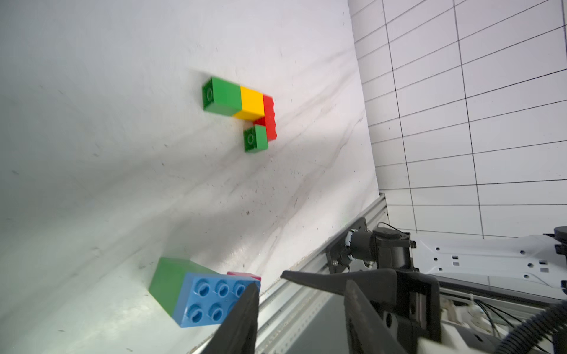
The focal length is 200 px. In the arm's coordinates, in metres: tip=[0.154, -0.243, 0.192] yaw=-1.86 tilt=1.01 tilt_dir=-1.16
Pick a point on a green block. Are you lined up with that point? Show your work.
Green block: pixel (170, 283)
Spot straight below the gripper: (160, 241)
Offset right in the picture ~ -0.004 m
Offset up in the picture ~ -0.029 m
Picture right, in the arm's axes = (cos(yaw), sin(yaw)) = (cos(-1.86), sin(-1.86)) = (-0.285, -0.958)
Picture up, in the arm's axes = (-sin(yaw), cos(yaw)) = (0.958, -0.285)
Move = offset right * picture right + offset up * picture up = -0.004 * (-0.285, -0.958) + (-0.029) * (0.958, -0.285) = (-0.027, 0.012) m
Target = tip + move = (0.154, -0.243) + (-0.027, 0.012) = (0.127, -0.231) m
Length of the move = sqrt((-0.027)**2 + 0.012**2) = 0.030 m
Lined up (within 0.02 m)? 0.030 >= 0.02, so no
